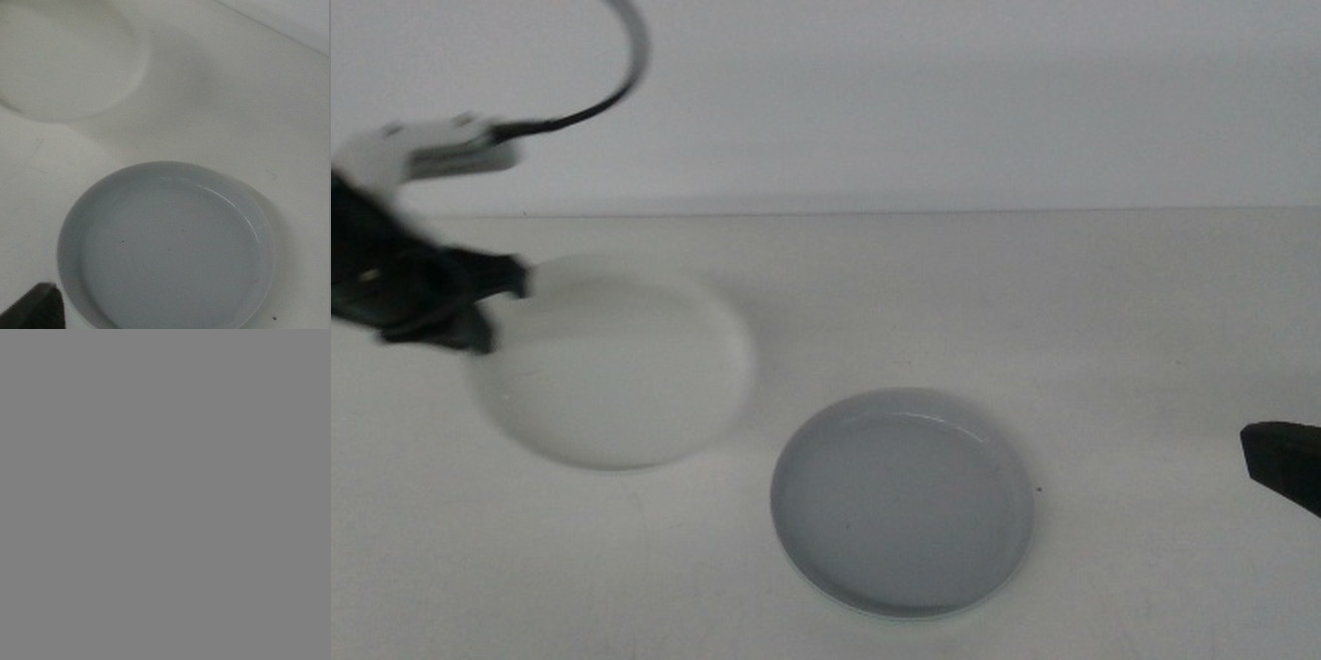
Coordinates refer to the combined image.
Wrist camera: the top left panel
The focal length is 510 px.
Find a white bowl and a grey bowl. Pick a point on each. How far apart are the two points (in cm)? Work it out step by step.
White bowl: pixel (52, 50), depth ~ 54.2 cm
Grey bowl: pixel (166, 254), depth ~ 44.2 cm
Difference in the image plane ~ 23.6 cm
Depth difference = 54.2 - 44.2 = 10.0 cm
Distance = sqrt(difference in the image plane**2 + depth difference**2) = sqrt(23.6**2 + 10.0**2) = 25.6 cm
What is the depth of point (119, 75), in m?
0.579
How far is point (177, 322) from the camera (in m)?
0.403
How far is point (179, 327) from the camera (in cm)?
40.0
